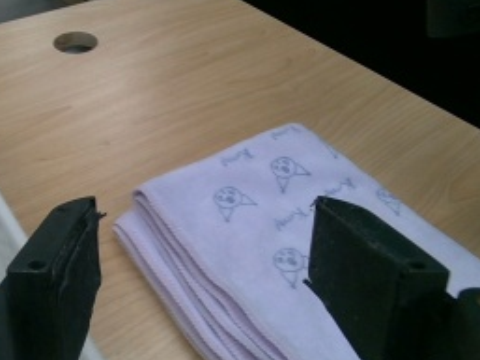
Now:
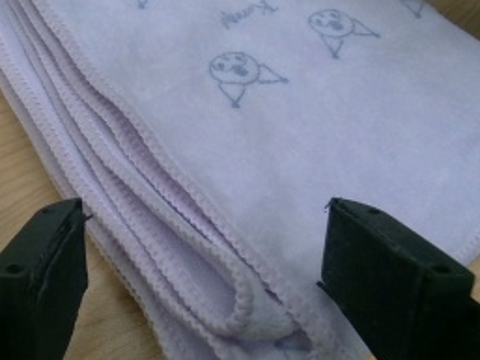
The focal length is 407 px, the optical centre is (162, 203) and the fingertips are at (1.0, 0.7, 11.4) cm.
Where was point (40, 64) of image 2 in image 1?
[173, 264]
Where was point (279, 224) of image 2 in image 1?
out of view
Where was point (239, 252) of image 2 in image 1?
out of view
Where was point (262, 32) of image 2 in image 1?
[301, 232]
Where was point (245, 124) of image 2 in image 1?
[300, 298]
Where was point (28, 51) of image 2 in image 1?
[164, 254]
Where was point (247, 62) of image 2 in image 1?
[295, 255]
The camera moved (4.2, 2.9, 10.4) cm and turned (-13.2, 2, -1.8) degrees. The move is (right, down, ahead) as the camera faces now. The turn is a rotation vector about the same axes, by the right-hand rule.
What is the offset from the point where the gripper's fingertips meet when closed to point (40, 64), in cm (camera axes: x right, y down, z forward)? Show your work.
In image 1: (173, 264)
Lens distortion: small
Corrected for the turn = (173, 264) rotated by (13.2, -2, 1.8) degrees = (158, 170)
Shift in x = 158 - 40 = 118 px
Pixels from centre = 158 - 162 = -4 px
Depth = (focal length * move right - pixels from centre * move ahead) / shift = (407 * 4.2 - (-4) * 10.4) / 118 = (1709.4 - (-41.6)) / 118 = 1751 / 118 = 14.8 cm
Right of the camera = (x - centre x) * depth / focal length = (40 - 162) * 14.8 / 407 = -4.4 cm
Down from the camera = (y - centre y) * depth / focal length = (64 - 203) * 14.8 / 407 = -5.1 cm
Offset = (right, down, depth) - fingertips = (-4.4, -5.1, 14.8) - (1.0, 0.7, 11.4) = (-5.4, -5.8, 3.4) cm
Would closing now pinch that exact spot? no
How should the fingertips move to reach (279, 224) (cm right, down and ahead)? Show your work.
In image 1: out of view, so can't triangulate
Depth: about 12.5 cm
Right of the camera = (x - centre x) * depth / focal length = (279 - 162) * 12.5 / 407 = 3.6 cm
Down from the camera = (y - centre y) * depth / focal length = (224 - 203) * 12.5 / 407 = 0.6 cm
Offset = (right, down, depth) - fingertips = (3.6, 0.6, 12.5) - (1.0, 0.7, 11.4) = (2.6, -0.1, 1.1) cm
Would closing now pinch that exact spot? maybe
